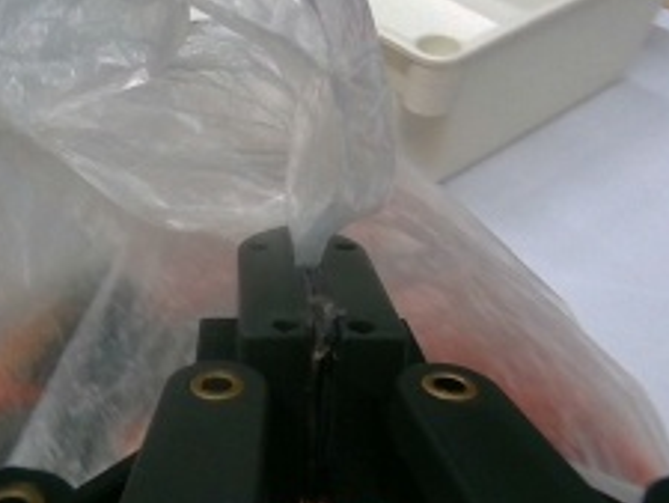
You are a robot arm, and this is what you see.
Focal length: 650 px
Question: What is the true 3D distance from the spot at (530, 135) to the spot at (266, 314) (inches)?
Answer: 10.9 inches

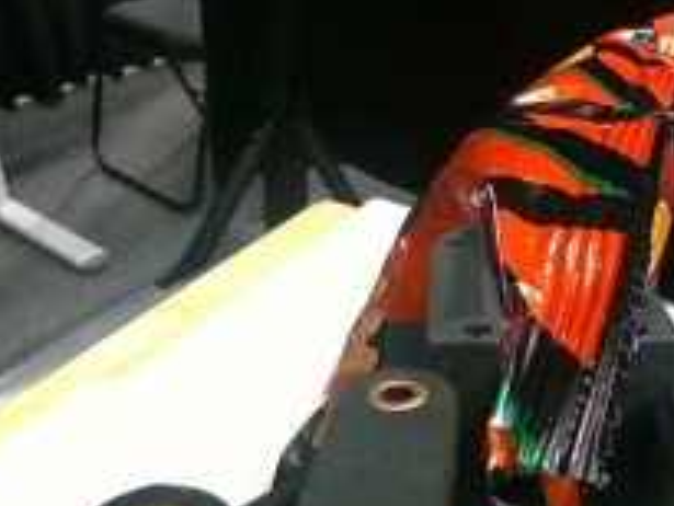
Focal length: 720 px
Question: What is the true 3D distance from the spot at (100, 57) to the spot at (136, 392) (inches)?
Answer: 79.0 inches

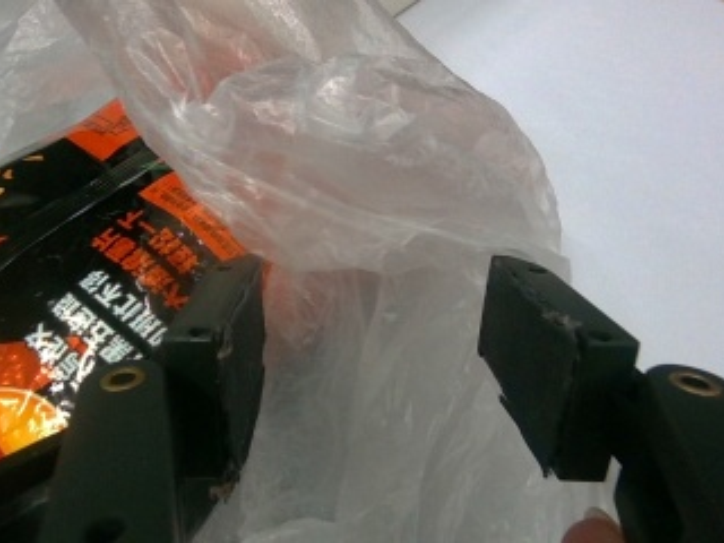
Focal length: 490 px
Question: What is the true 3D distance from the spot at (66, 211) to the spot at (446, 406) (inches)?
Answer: 5.4 inches

